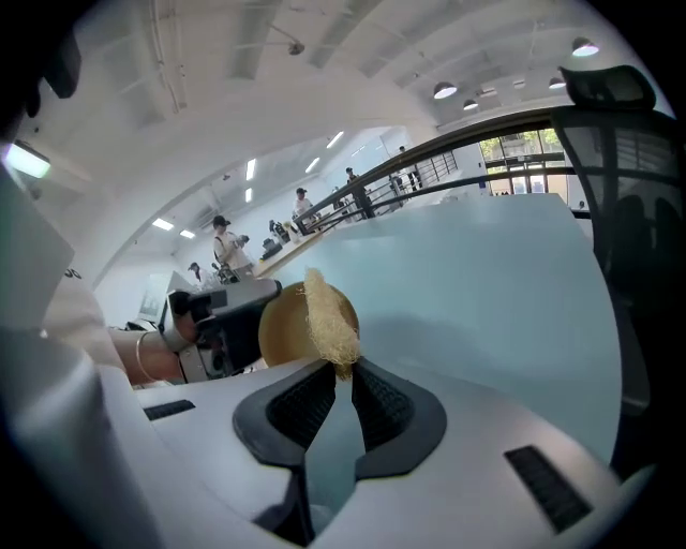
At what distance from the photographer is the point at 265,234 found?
19.439ft

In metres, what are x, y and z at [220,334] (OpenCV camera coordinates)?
(-0.153, 0.072, 0.169)

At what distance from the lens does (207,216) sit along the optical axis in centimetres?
481.6

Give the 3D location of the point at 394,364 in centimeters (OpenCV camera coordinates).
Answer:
(6.9, 11.3, 18.9)

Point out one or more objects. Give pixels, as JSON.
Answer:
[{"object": "scrubber", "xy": [328, 318]}, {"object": "bowl", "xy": [284, 330]}]

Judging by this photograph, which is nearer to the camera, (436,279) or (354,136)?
(436,279)

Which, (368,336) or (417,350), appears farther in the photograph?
(368,336)

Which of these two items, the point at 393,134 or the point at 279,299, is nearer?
the point at 279,299

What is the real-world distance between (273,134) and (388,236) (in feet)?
10.533

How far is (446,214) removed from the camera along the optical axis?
50.8 centimetres

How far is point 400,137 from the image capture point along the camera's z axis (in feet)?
15.125

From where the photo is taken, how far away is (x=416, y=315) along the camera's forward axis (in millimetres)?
239

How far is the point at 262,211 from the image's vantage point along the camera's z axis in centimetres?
583.1

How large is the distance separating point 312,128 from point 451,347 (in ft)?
13.205

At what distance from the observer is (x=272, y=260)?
187.9cm

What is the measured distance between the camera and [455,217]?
1.506 feet

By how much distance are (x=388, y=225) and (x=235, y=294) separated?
70.8cm

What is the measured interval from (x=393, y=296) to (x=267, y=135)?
342.5 cm
